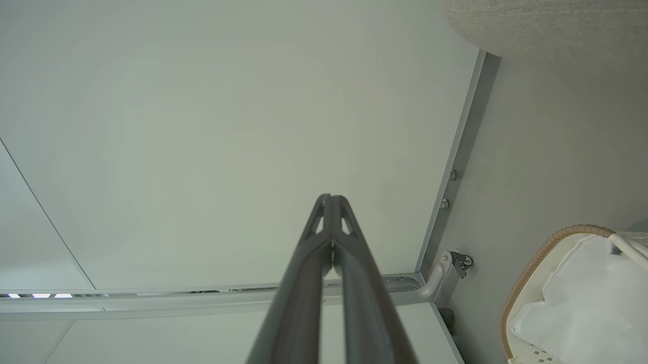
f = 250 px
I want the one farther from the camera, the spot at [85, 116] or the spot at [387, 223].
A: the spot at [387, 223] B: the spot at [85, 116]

A

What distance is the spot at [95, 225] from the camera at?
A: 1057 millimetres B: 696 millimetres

B

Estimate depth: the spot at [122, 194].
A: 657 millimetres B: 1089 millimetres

A

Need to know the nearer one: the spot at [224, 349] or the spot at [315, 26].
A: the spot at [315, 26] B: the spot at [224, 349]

A

